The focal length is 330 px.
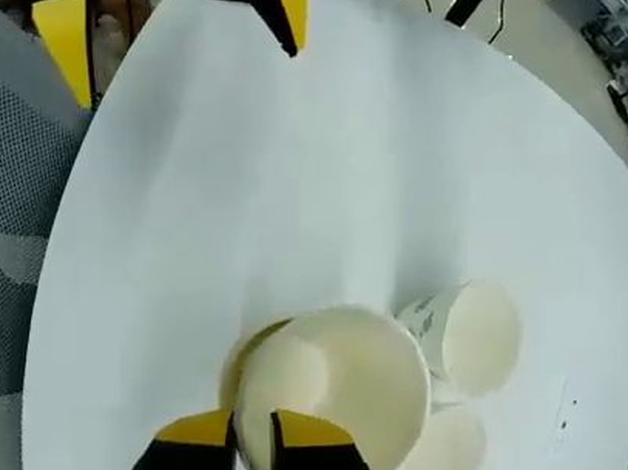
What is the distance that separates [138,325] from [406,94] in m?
0.323

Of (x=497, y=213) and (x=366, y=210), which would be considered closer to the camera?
(x=366, y=210)

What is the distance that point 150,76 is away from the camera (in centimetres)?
24.4

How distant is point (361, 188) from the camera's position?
10.43 inches

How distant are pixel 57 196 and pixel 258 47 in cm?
24.9

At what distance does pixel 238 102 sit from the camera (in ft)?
0.842

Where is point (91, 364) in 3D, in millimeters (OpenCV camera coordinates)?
(-161, 97, 185)

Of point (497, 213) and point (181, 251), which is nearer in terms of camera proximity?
point (181, 251)

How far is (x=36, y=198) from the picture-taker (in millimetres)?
216

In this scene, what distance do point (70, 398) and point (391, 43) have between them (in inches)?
18.43

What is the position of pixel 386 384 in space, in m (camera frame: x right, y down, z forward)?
(0.030, 0.057, 0.114)

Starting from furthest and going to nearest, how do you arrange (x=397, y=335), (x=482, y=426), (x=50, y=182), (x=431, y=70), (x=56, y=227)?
(x=431, y=70) > (x=50, y=182) > (x=56, y=227) > (x=482, y=426) > (x=397, y=335)

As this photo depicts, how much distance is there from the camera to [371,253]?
255 millimetres

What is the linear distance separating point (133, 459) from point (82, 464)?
0.166 feet

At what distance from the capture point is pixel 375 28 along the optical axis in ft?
1.056

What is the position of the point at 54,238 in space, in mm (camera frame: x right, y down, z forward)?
(-202, 0, 196)

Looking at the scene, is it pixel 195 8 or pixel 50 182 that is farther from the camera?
pixel 195 8

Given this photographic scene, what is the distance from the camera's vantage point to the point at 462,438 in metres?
0.158

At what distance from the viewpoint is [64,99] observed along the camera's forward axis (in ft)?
0.670

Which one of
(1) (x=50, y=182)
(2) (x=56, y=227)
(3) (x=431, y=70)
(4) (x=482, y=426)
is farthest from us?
(3) (x=431, y=70)

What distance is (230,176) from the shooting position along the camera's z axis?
0.241 m

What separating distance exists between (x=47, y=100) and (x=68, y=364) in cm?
22.5

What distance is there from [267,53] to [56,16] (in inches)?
9.56
